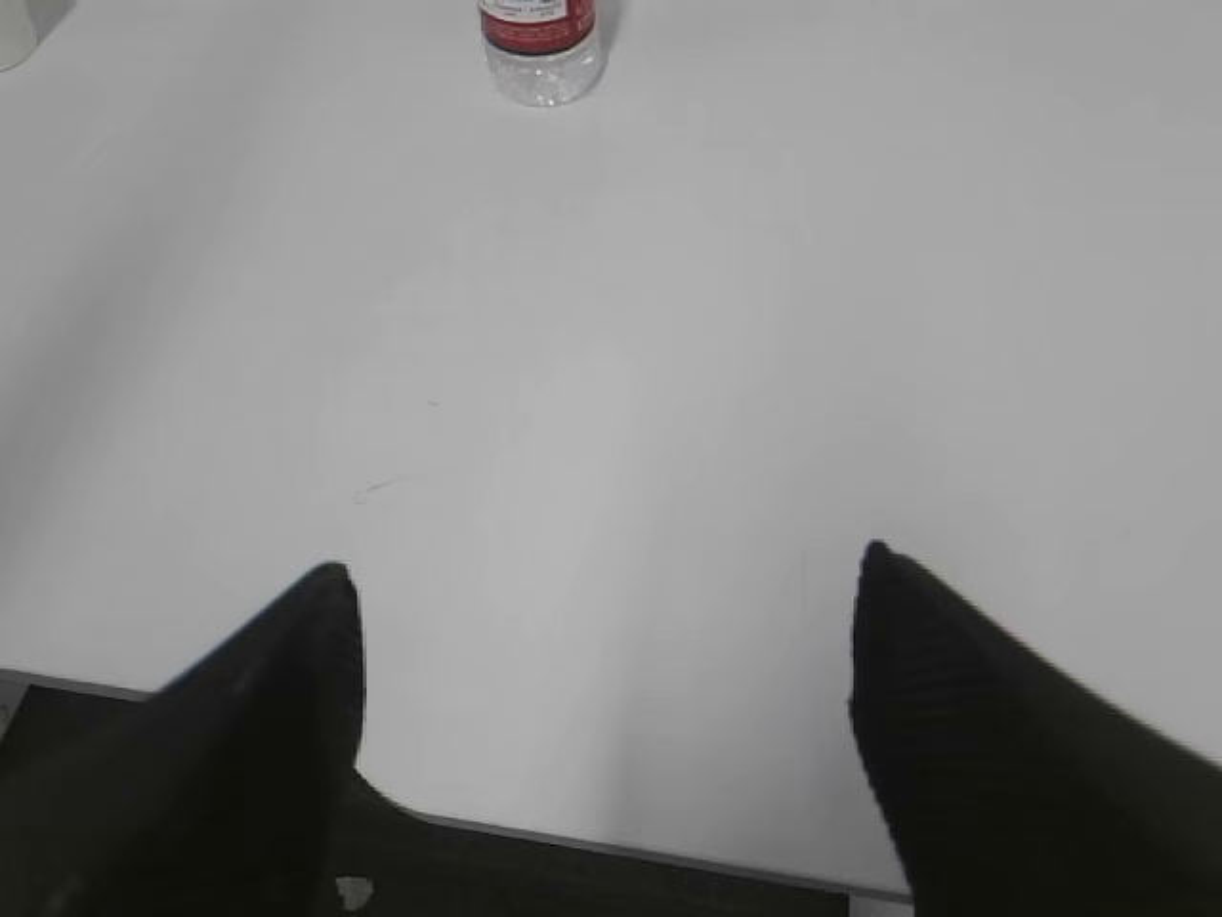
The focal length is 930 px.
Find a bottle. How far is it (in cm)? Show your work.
Pixel: (545, 48)
Opposite edges: (487, 53), (602, 53)
Span in pixels = 602 - 487 = 115 px
Physical span ≈ 6.2 cm
Depth = focal length · physical span / span in pixels = 930 · 6.2 / 115 = 50.1 cm
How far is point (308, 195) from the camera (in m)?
0.493
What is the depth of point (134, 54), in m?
0.569
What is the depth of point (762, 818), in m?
0.312
